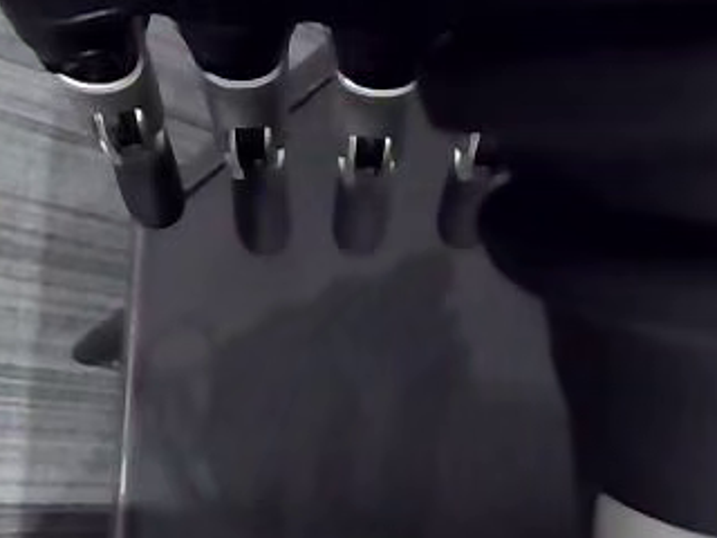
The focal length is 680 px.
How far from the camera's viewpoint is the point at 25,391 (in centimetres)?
58.6

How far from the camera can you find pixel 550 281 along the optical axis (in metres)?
0.065

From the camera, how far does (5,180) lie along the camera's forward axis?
606 millimetres

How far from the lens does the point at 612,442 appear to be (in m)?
0.068

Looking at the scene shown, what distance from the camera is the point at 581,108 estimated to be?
0.179 ft

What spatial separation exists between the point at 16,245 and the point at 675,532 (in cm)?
62.5

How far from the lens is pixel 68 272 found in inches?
24.44

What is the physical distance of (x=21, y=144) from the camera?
61.8 cm

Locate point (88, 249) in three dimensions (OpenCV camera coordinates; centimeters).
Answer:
(-24.4, -1.5, 63.6)

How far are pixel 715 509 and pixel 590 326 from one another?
0.98 inches

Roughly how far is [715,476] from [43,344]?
620 mm

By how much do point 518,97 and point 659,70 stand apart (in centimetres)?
1.1

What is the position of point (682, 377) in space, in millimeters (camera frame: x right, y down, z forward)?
(30, 10, 60)

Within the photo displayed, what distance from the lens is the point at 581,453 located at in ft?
0.261

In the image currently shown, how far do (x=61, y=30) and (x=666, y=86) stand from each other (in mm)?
85

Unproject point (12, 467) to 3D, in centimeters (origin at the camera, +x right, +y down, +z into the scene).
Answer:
(-28.9, 16.7, 57.0)

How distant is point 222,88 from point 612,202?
105 millimetres

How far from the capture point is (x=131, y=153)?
15.9 cm
